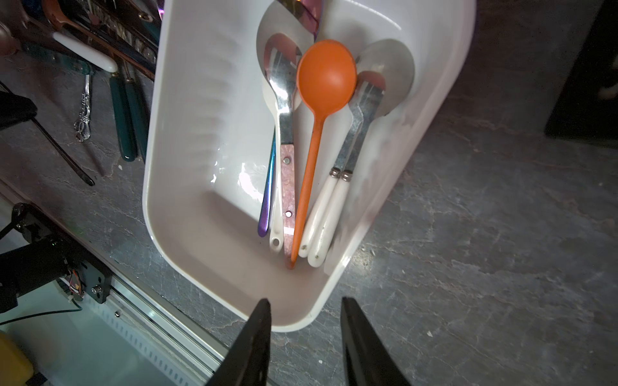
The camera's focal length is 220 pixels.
Operator: Along the tool's pointing axis, how far past the tip is the orange spoon? Use a full sentence.
Robot: For the fingertips to be even with the orange spoon, the arm must advance 4.1 inches.
Operator: With respect to the gripper, is the orange spoon located on the left or on the right? Use a full sentence.
Robot: The orange spoon lies to the gripper's right.
Operator: Camera frame question: should the TCP go up or down to point at the orange spoon? Use a full sentence.
Robot: Judging by the wrist camera, the tool tip reaches alignment with the orange spoon by moving up.
